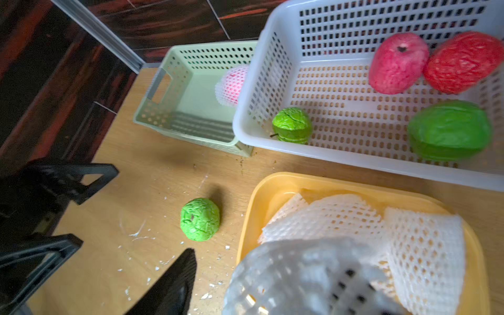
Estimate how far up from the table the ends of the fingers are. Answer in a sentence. The tips are 8.4 inches up.
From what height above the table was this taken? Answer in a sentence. The camera is at 12.4 inches.
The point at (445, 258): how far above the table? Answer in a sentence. Its height is 2.8 inches.
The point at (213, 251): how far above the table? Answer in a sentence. Its height is 0.0 inches.
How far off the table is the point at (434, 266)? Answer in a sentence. It's 2.6 inches up.
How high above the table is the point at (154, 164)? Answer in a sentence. It's 0.0 inches up.
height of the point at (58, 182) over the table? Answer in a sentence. It's 7.8 inches up.
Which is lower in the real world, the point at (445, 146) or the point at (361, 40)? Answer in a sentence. It's the point at (361, 40).
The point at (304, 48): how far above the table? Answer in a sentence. It's 1.2 inches up.
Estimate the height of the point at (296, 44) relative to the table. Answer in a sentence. It's 1.7 inches up.
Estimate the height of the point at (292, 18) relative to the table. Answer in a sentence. Its height is 3.4 inches.
